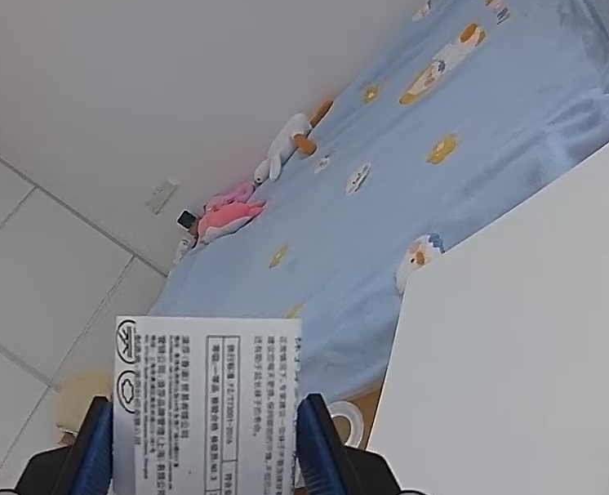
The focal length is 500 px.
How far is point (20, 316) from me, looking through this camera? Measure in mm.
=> 2005 mm
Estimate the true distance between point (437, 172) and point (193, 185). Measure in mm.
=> 1555 mm
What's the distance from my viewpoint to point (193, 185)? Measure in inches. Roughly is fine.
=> 84 in
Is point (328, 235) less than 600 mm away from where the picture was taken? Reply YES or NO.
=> NO
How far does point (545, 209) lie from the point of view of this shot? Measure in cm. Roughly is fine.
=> 35 cm
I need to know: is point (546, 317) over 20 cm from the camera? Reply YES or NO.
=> YES
